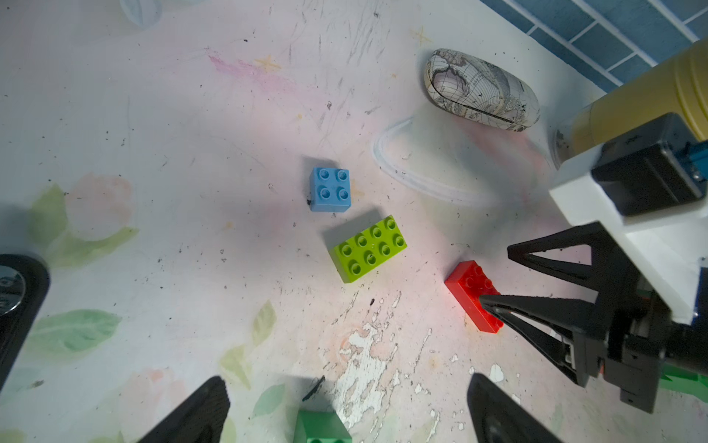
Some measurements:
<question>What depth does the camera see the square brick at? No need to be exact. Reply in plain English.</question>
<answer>The camera is 215 mm from the square brick.</answer>
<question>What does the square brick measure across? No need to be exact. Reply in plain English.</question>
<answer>That'd be about 33 mm.</answer>
